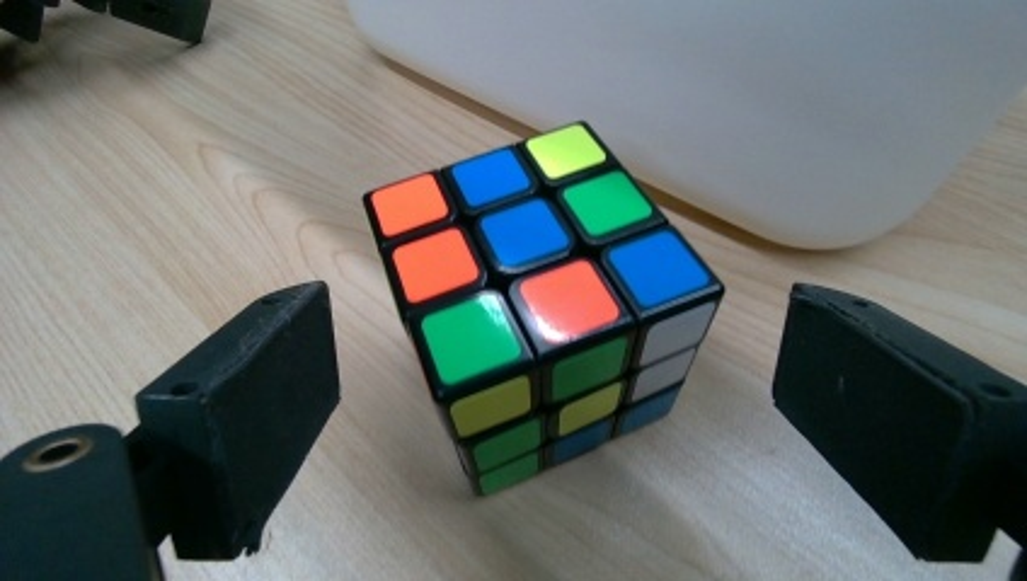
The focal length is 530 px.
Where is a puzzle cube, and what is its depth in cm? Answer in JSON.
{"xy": [558, 294], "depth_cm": 9.6}
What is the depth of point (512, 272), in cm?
9.9
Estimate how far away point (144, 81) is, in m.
0.259
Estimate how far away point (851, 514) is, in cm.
12.3
